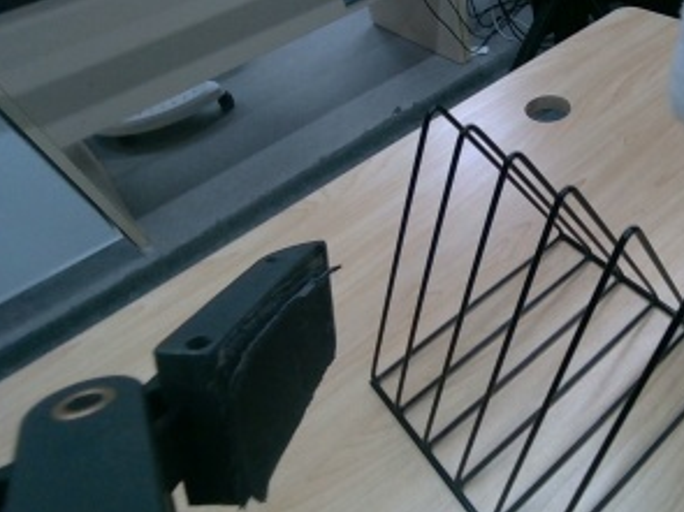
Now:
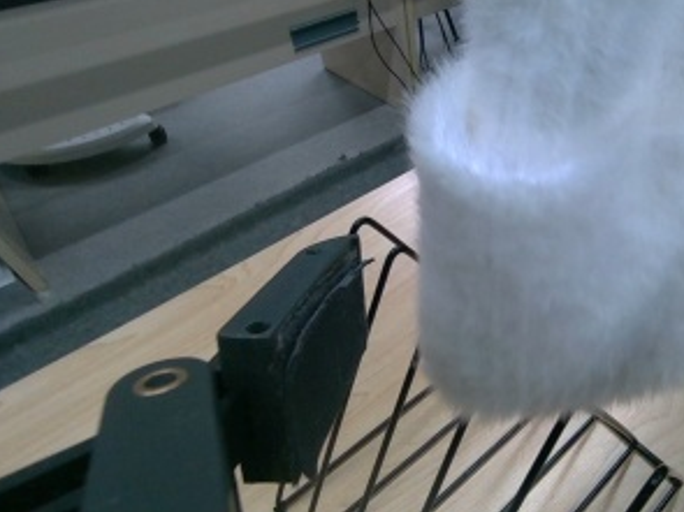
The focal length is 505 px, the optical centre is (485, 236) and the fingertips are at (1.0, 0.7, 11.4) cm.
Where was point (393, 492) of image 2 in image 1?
[467, 371]
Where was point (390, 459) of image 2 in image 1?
[463, 345]
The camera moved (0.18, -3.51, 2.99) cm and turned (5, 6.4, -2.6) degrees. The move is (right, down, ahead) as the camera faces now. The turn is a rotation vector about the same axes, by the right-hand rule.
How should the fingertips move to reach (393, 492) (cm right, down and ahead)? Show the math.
In image 1: (467, 371)
Lens distortion: small
Corrected for the turn = (467, 371) rotated by (-5, -6.4, 2.6) degrees = (401, 419)
Shift in y = 419 - 492 = -73 px
Pixels from centre = 419 - 236 = 183 px
Depth = (focal length * move down - pixels from centre * move ahead) / shift = (505 * (-3.51) - 183 * 2.99) / (-73) = (-1772.55 - 547.17) / (-73) = -2319.72 / (-73) = 31.8 cm
Right of the camera = (x - centre x) * depth / focal length = (393 - 485) * 31.8 / 505 = -5.8 cm
Down from the camera = (y - centre y) * depth / focal length = (492 - 236) * 31.8 / 505 = 16.1 cm
From the fingertips = (right, down, depth) - fingertips = (-5.8, 16.1, 31.8) - (1.0, 0.7, 11.4) = (-6.8, 15.4, 20.4) cm
Between the fingers? no
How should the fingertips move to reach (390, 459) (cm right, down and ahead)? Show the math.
In image 1: (463, 345)
Lens distortion: small
Corrected for the turn = (463, 345) rotated by (-5, -6.4, 2.6) degrees = (399, 391)
Shift in y = 391 - 459 = -68 px
Pixels from centre = 391 - 236 = 155 px
Depth = (focal length * move down - pixels from centre * move ahead) / shift = (505 * (-3.51) - 155 * 2.99) / (-68) = (-1772.55 - 463.45) / (-68) = -2236 / (-68) = 32.9 cm
Right of the camera = (x - centre x) * depth / focal length = (390 - 485) * 32.9 / 505 = -6.2 cm
Down from the camera = (y - centre y) * depth / focal length = (459 - 236) * 32.9 / 505 = 14.5 cm
From the fingertips = (right, down, depth) - fingertips = (-6.2, 14.5, 32.9) - (1.0, 0.7, 11.4) = (-7.2, 13.8, 21.5) cm
Between the fingers? no
